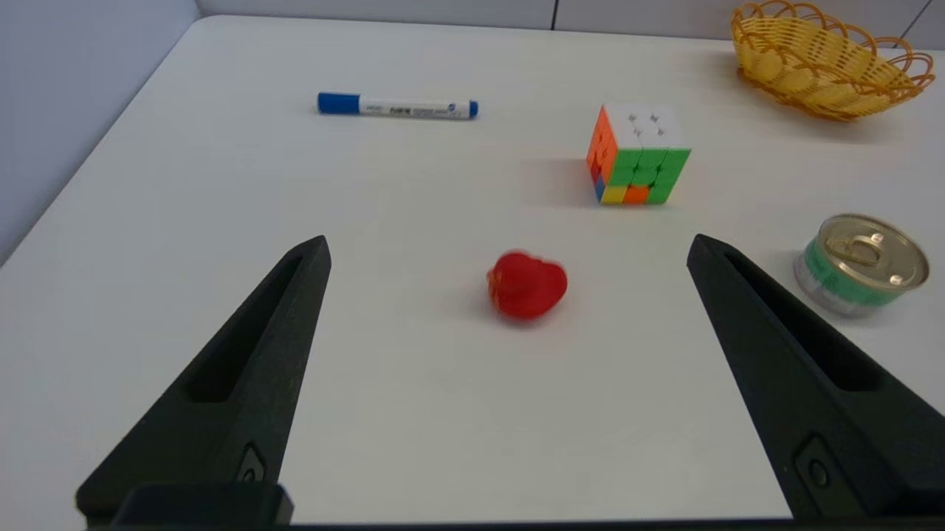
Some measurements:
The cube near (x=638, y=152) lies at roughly 33.8 centimetres from the camera.
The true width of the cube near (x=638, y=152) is 7.9 centimetres.
